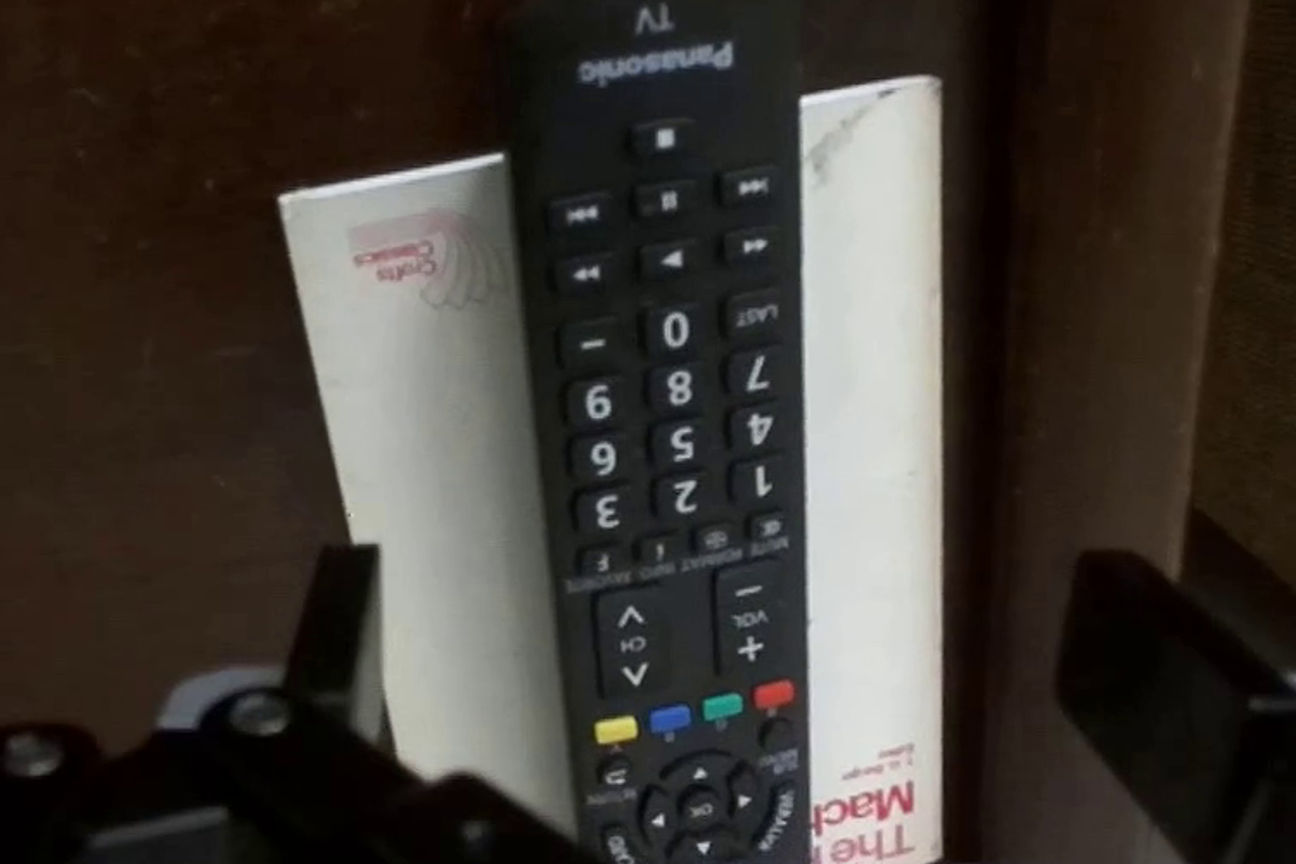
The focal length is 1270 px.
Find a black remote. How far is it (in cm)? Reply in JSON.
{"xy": [648, 76], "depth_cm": 19.9}
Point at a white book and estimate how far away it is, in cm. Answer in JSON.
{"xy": [394, 237], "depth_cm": 22.5}
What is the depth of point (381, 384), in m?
0.23
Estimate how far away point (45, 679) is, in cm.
24.8
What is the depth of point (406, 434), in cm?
23.8
